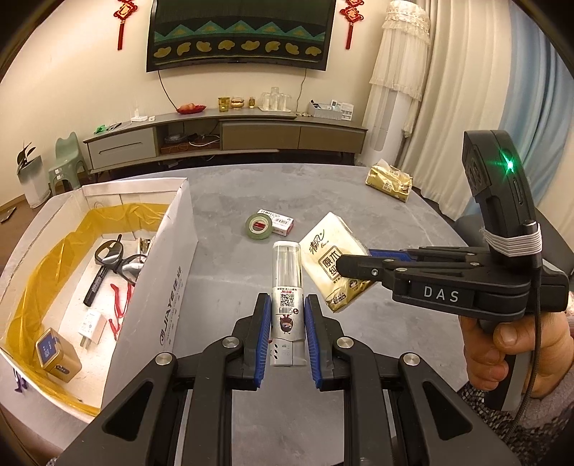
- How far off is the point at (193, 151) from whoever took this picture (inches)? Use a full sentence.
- The point at (193, 151) has a depth from the camera of 55.8 inches.
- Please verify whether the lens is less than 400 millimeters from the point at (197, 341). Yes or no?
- Yes.
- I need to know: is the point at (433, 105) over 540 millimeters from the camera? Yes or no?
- Yes.
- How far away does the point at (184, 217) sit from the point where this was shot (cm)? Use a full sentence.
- From the viewpoint of this photo, the point at (184, 217) is 27.0 centimeters away.
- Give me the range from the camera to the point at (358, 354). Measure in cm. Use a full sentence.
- The point at (358, 354) sits 7.2 centimeters from the camera.
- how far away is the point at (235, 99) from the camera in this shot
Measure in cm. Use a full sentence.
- The camera is separated from the point at (235, 99) by 145.3 centimeters.
